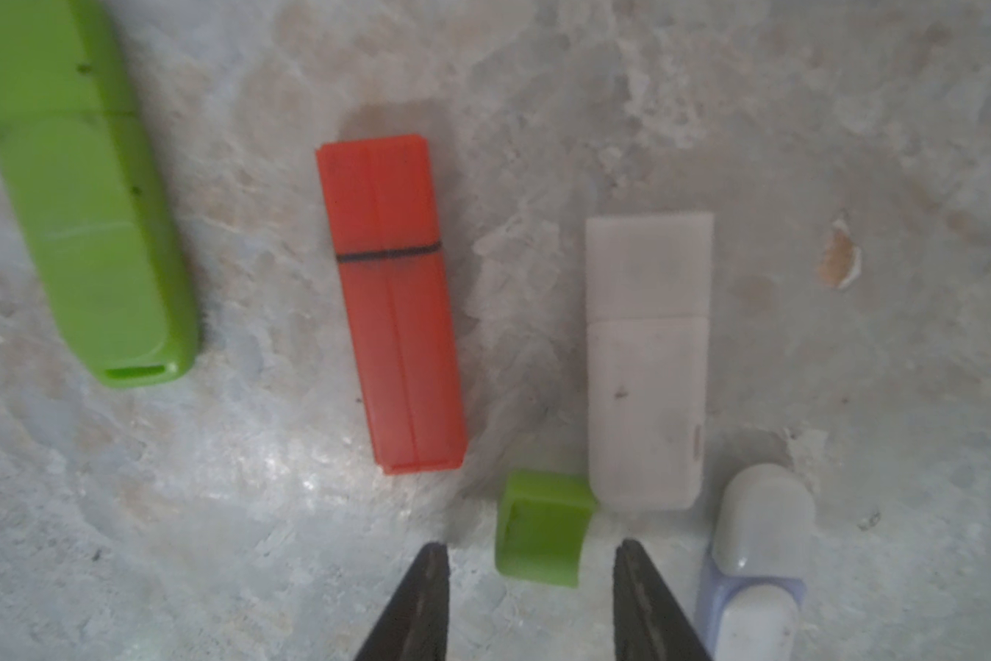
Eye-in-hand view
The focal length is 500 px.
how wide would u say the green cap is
1.7cm
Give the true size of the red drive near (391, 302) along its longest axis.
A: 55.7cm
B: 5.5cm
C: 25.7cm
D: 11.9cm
B
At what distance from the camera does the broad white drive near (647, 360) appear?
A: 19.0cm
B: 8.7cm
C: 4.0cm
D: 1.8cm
B
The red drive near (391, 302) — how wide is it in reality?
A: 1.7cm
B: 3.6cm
A
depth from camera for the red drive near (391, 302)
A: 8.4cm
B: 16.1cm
A
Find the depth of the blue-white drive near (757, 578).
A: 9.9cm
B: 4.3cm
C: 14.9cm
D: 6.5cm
A
